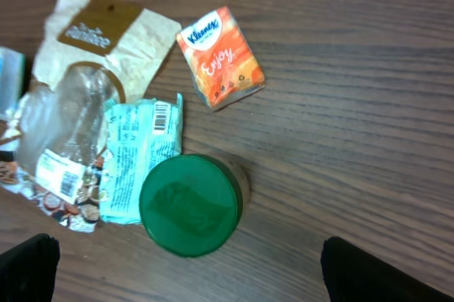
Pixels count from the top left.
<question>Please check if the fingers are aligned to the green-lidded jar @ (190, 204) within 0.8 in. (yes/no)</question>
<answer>No</answer>
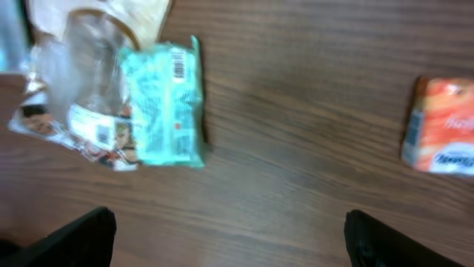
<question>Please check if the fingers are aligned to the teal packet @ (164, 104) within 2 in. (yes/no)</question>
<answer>No</answer>
